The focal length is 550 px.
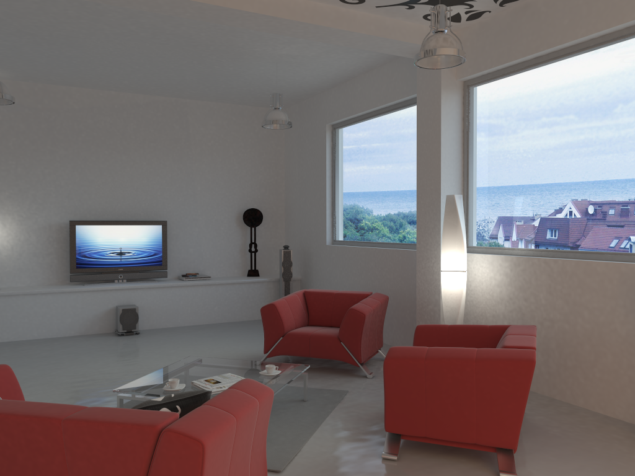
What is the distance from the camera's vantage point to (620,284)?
418 centimetres

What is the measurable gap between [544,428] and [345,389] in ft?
5.58

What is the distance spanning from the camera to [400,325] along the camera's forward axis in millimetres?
6647

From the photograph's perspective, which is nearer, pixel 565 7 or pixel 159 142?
pixel 565 7

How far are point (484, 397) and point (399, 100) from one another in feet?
13.8

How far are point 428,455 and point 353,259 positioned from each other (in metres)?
4.20

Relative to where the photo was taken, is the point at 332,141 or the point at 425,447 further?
the point at 332,141

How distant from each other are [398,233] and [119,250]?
13.4 ft

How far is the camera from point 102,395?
483 cm

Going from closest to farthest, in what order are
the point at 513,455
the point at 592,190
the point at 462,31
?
the point at 513,455 < the point at 592,190 < the point at 462,31

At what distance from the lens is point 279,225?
31.2 ft

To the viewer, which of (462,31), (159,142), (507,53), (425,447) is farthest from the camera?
(159,142)

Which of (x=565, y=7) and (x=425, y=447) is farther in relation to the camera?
(x=565, y=7)

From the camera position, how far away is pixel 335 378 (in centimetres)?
535

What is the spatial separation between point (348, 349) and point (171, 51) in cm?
392

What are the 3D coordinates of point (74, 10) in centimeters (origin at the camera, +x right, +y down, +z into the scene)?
(-227, -212, 514)

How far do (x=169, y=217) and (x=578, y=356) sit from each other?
6215 mm

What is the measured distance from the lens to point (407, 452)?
3602mm

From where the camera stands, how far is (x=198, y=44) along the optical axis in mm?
6112

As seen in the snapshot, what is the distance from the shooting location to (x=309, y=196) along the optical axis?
8.72 metres

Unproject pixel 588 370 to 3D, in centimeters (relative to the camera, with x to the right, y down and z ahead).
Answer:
(218, 107, 443)

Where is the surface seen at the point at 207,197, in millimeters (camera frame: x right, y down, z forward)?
(-1783, -658, 8909)

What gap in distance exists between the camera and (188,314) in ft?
26.9
